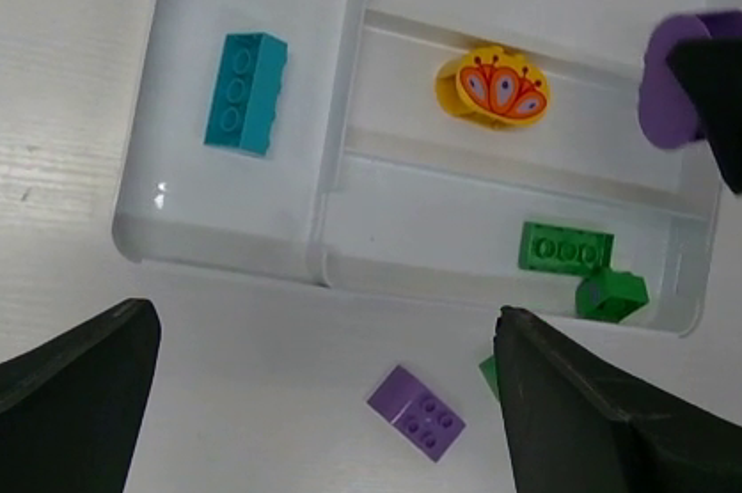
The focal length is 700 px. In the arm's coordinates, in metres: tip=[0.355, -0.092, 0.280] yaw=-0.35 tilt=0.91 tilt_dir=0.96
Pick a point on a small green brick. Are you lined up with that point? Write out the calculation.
Small green brick: at (609, 295)
Where the gripper would land if it went straight down: (193, 261)
Error right in the image: about 0.253 m
Error up in the image: about -0.020 m
Image right, in the arm's axes = (cos(yaw), sin(yaw)) = (cos(-0.35), sin(-0.35)) = (0.939, -0.343)
Image up, in the arm's axes = (-sin(yaw), cos(yaw)) = (0.343, 0.939)
Move = error right * image right + error up * image up = 0.253 * (0.939, -0.343) + (-0.020) * (0.343, 0.939) = (0.231, -0.106) m
Target = tip + move = (0.355, -0.092) + (0.231, -0.106) = (0.586, -0.198) m
Length of the move = sqrt(0.231^2 + (-0.106)^2) = 0.254 m
Lined up (within 0.02 m)? 0.254 >= 0.02, so no
